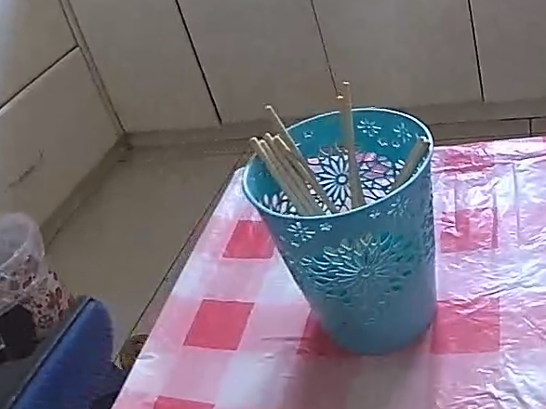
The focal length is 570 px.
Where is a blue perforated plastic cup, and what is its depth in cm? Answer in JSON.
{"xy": [363, 264], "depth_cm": 37.0}
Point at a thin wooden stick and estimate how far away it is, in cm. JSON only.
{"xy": [352, 167], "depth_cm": 43.9}
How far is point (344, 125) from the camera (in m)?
0.437
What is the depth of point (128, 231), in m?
1.414
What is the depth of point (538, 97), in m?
1.347
